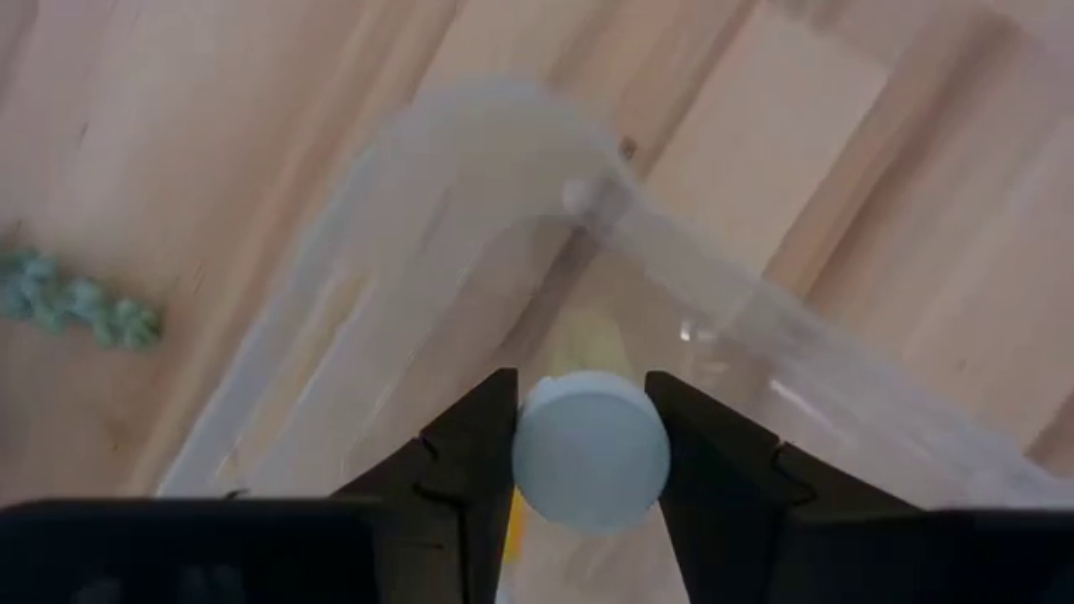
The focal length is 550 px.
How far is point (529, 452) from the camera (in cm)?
8.4
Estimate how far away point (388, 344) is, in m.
0.162
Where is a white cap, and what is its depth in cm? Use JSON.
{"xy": [591, 458], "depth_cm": 8.4}
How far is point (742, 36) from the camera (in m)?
0.146
